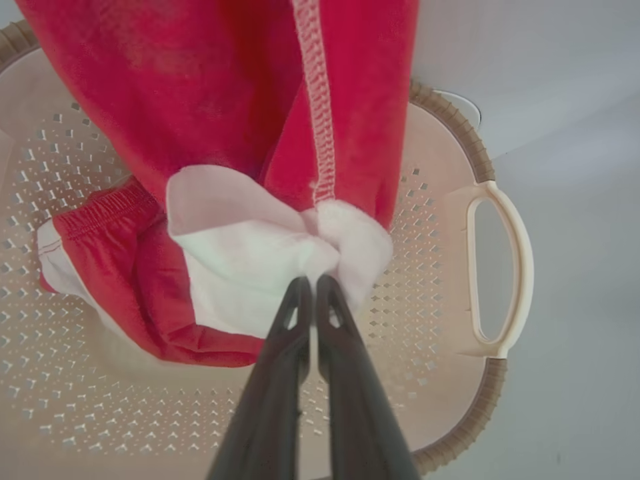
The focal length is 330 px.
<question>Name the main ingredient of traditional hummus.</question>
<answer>Chickpeas</answer>
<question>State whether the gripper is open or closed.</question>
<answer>Closed, or nearly so</answer>
<question>Is the separation between pixel (472, 361) and the camera under 3 inches?</question>
<answer>no</answer>
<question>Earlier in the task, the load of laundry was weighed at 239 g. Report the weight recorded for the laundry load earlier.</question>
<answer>239 g</answer>
<question>The basket at pixel (453, 347) is how far from the camera? Round it. Reply in plain English.</question>
<answer>The distance between the lens and the basket at pixel (453, 347) is 7 inches.</answer>
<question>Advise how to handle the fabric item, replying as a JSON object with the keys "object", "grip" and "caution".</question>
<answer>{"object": "red and white fabric", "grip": "pinch a fold firmly between the fingertips", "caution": "lift slowly so it does not snag on the basket"}</answer>
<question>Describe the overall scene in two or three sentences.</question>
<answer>A gripper with two dark fingers reaches down to red and white fabric at a cream-coloured perforated basket. Some of the fabric lies inside the basket, while more of it extends out past the top of the view. The basket has a brownish textured rim and a loop handle, and pale surfaces surround it.</answer>
